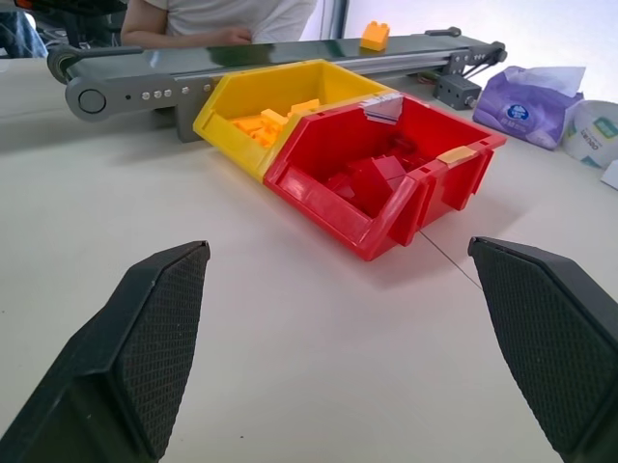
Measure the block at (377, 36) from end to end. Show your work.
Physical span ≈ 3.7 cm
Edge pixels: (364, 33), (389, 39)
Span in the image = √((389 - 364)² + (39 - 33)²) = 26 px
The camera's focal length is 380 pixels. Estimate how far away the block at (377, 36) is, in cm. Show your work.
Distance from the camera = focal length · physical span / span in the image = 380 · 3.7 / 26 = 54.1 cm
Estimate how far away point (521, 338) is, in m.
0.079
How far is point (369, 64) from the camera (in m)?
0.526
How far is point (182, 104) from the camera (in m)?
0.391
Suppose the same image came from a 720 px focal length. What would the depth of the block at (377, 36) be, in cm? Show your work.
Distance from the camera = focal length · physical span / span in the image = 720 · 3.7 / 26 = 102.5 cm
